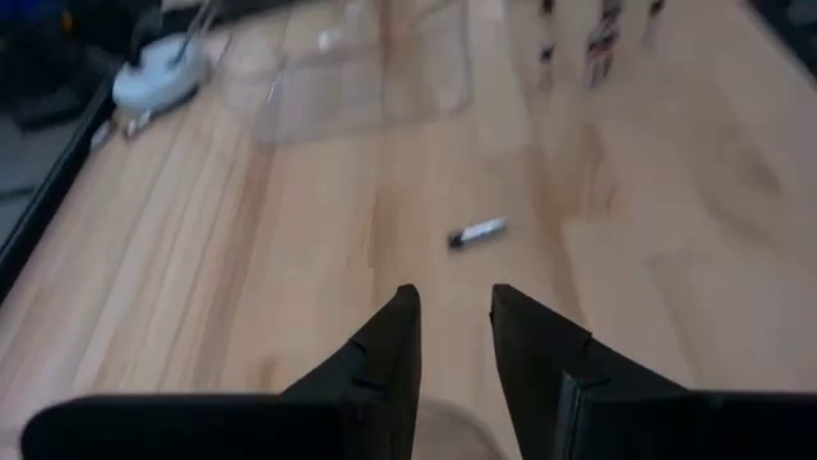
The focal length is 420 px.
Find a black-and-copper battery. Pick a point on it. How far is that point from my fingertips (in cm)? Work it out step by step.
Where the fingertips would meet: pixel (449, 306), depth ≈ 11.0 cm
Black-and-copper battery: pixel (489, 229), depth ≈ 29.9 cm
Forward = object depth - fingertip depth = 29.9 - 11.0 = 18.9 cm
Right of the fingertips ≈ 4.6 cm
Down from the fingertips ≈ -2.2 cm
Total distance = √(forward² + right² + down²) = √(18.9² + 4.6² + (-2.2)²) = 19.6 cm
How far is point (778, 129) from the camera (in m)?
0.28
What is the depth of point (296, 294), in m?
0.32
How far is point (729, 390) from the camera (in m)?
0.21
